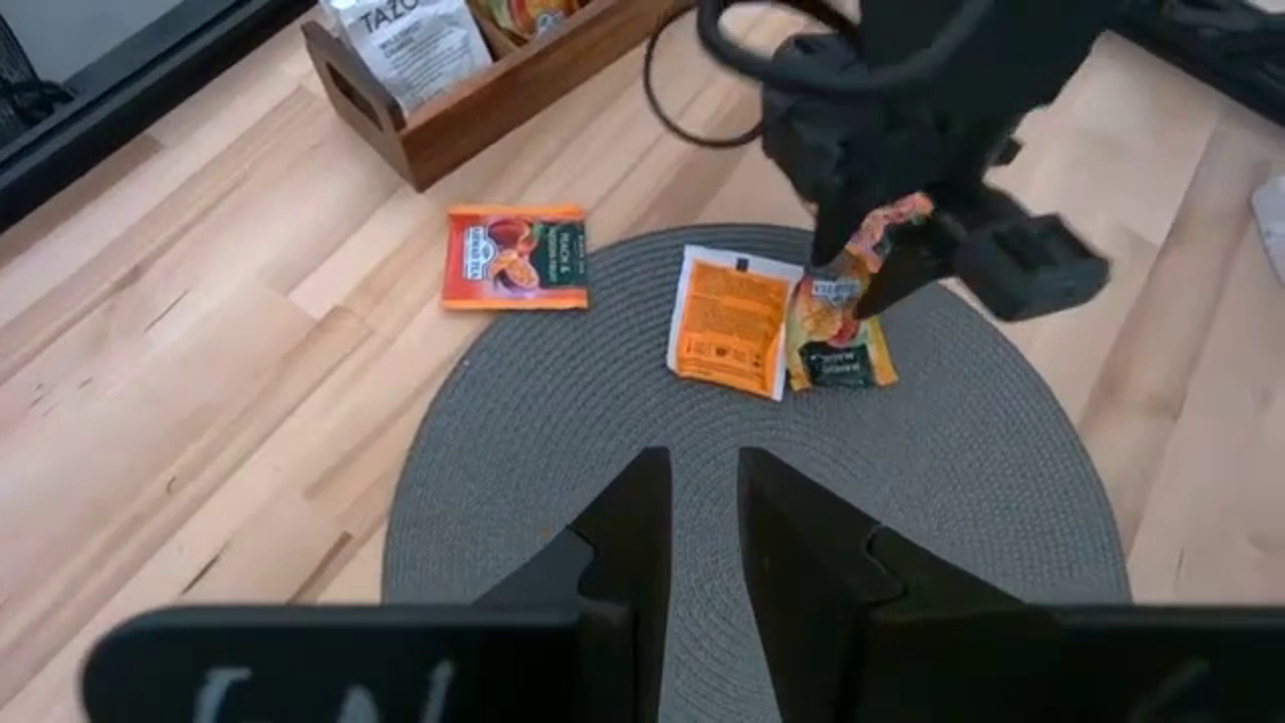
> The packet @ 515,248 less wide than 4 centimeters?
no
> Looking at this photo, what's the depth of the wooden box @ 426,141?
I'd say 34.0 centimeters.
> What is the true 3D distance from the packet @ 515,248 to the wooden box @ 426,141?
It's about 7.0 centimeters.
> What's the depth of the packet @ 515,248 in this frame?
The depth is 35.7 centimeters.
